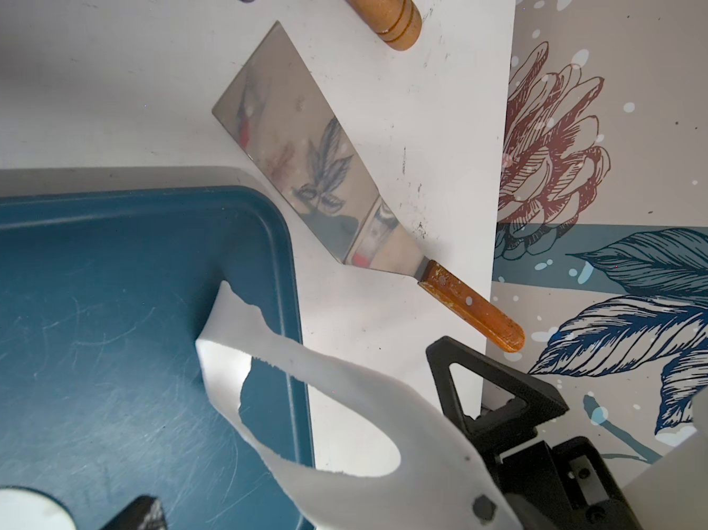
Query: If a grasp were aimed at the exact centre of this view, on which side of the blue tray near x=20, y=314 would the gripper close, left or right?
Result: right
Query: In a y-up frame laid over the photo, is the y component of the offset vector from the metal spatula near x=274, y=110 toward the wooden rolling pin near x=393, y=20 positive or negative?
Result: positive
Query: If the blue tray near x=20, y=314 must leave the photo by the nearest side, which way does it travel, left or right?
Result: left
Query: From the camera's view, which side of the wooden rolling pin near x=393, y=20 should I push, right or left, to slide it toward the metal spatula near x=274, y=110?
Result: right
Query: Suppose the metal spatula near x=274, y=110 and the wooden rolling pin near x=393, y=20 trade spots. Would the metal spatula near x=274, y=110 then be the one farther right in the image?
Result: yes
